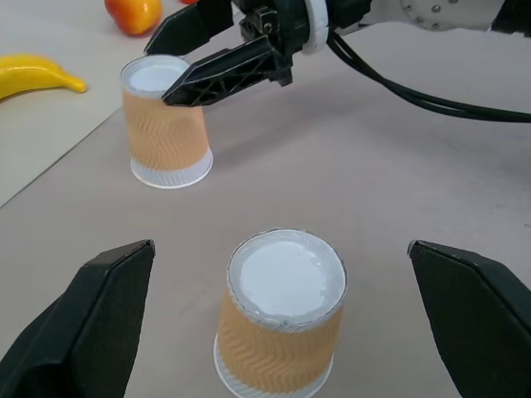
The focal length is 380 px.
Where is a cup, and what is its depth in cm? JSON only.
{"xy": [166, 135], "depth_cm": 28.7}
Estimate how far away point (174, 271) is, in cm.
26.2
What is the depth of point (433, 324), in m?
0.088
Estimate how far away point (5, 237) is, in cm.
28.0
